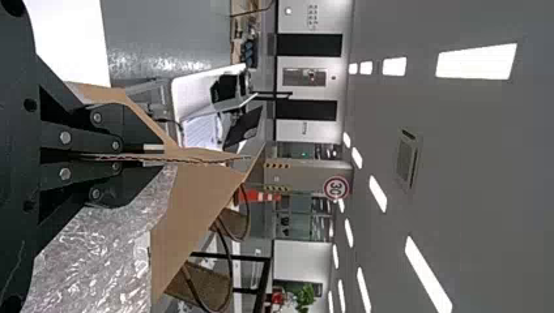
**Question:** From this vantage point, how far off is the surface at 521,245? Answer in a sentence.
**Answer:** It's about 6.5 ft away.

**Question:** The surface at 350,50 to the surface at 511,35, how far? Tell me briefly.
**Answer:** Around 25.1 ft, point to point.

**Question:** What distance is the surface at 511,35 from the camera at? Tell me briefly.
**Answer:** Estimated at 7.1 ft.

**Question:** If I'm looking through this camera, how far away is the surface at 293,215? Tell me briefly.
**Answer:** 40.3 ft, roughly.

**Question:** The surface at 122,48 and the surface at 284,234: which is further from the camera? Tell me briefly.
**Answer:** the surface at 284,234

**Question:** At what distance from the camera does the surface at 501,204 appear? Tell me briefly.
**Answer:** 7.2 ft.

